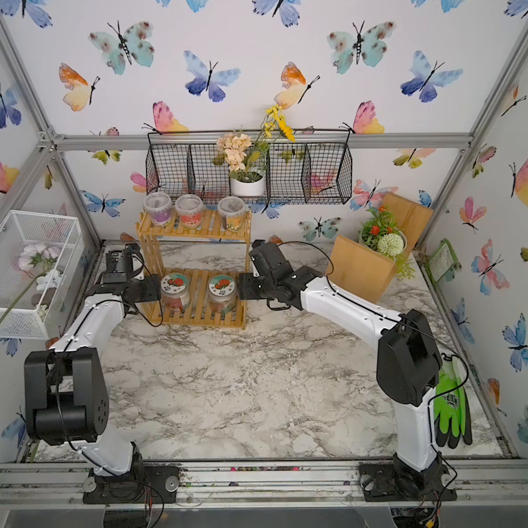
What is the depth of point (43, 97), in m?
0.884
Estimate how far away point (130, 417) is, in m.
0.852
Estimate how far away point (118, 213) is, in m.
1.180
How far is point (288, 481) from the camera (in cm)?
76.8
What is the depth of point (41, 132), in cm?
91.7
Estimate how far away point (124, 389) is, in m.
0.894
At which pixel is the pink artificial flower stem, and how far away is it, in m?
(34, 258), 0.754 m
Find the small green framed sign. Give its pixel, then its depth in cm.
(445, 258), 112.1 cm
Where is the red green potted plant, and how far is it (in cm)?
(380, 234), 93.8 cm
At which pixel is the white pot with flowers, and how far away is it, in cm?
(244, 154), 83.7 cm
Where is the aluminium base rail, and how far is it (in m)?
(494, 484), 0.764 m
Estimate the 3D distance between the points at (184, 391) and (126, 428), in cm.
16.1
